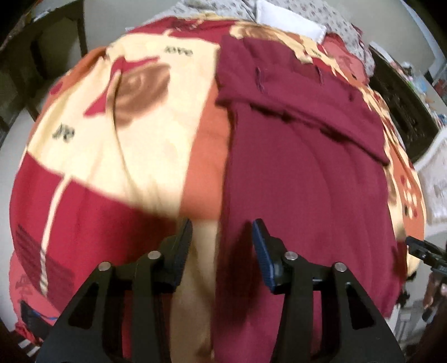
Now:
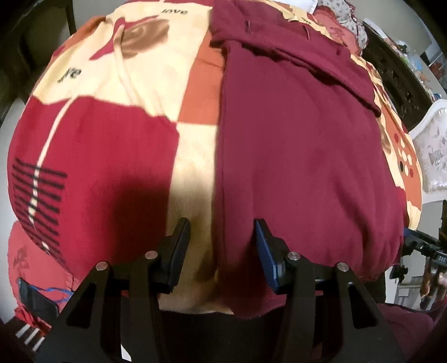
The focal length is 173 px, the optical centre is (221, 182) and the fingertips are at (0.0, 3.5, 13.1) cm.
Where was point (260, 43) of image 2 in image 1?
[271, 103]
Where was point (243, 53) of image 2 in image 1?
[252, 118]
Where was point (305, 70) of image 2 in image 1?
[317, 131]
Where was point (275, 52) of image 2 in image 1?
[287, 113]
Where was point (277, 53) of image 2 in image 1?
[289, 114]
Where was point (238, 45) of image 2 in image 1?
[247, 107]
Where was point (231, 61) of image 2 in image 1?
[238, 132]
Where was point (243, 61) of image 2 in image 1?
[251, 129]
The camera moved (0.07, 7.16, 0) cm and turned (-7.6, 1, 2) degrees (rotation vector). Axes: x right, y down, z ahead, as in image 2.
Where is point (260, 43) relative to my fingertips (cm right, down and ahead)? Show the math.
Same point in image 1: (271, 103)
Lens distortion: too large to triangulate
Depth ~ 18.8 cm
Right of the camera ~ 5.8 cm
Down from the camera ~ -20.6 cm
Offset = (right, down, depth) - fingertips = (5.8, -20.6, 18.8) - (0.0, 3.5, 13.1) = (5.8, -24.1, 5.7) cm
Would the fingertips close on that exact spot? no
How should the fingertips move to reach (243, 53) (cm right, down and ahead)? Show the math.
Same point in image 1: (252, 118)
Lens distortion: too large to triangulate
Depth ~ 17.8 cm
Right of the camera ~ 2.9 cm
Down from the camera ~ -16.9 cm
Offset = (right, down, depth) - fingertips = (2.9, -16.9, 17.8) - (0.0, 3.5, 13.1) = (2.9, -20.4, 4.7) cm
Would the fingertips close on that exact spot? no
